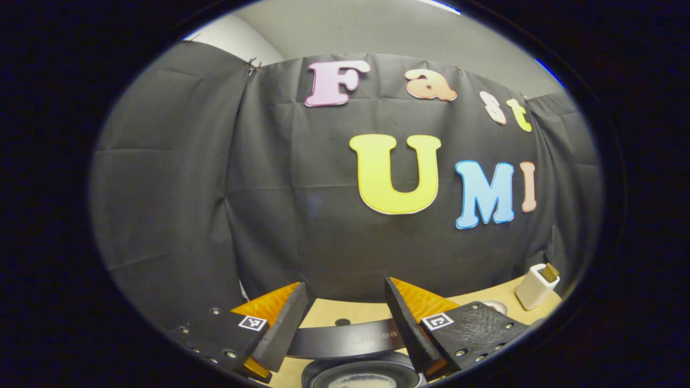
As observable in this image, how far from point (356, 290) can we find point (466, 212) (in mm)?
577

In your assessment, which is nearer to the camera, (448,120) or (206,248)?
(206,248)

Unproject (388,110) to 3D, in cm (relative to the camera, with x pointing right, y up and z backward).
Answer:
(18.3, 39.3, -62.0)

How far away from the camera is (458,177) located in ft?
1.91

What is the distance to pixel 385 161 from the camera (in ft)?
1.94

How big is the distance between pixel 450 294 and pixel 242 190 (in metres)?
1.09

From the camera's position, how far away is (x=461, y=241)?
1.880 ft

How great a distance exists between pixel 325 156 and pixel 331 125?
151 mm

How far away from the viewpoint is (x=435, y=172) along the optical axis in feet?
1.90

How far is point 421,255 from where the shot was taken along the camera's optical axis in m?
0.58

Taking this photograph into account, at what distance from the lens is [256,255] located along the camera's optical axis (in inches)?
24.28

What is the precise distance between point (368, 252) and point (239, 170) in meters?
0.66

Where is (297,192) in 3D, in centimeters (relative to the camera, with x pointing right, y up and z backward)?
(-17.3, 0.9, -61.6)

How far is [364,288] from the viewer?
1.964 ft

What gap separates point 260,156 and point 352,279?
2.246 feet

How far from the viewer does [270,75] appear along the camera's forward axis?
0.69 metres

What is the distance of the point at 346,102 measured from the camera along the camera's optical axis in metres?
0.64

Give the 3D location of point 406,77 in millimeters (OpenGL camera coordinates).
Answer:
(305, 657, -628)

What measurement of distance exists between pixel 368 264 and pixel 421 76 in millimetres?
1056
